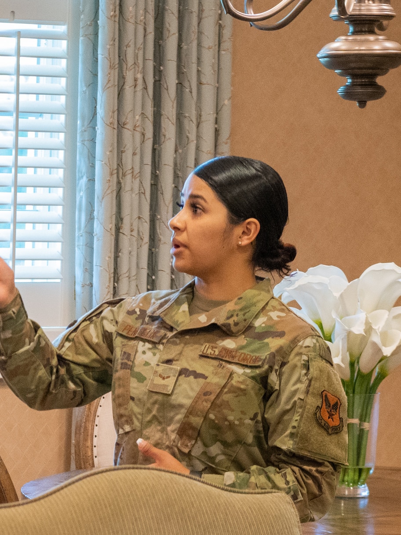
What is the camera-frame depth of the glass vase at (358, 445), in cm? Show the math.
Opposite edges: (365, 394), (353, 497)
Physical size parallel to the image plane ≈ 20.9 cm
Size in pixels = sqrt((365 - 353)^2 + (497 - 394)^2) = 104 px
Focal length ≈ 1980 px
Depth = focal length * physical size / size in pixels = 1980 * 20.9 / 104 = 397.9 cm
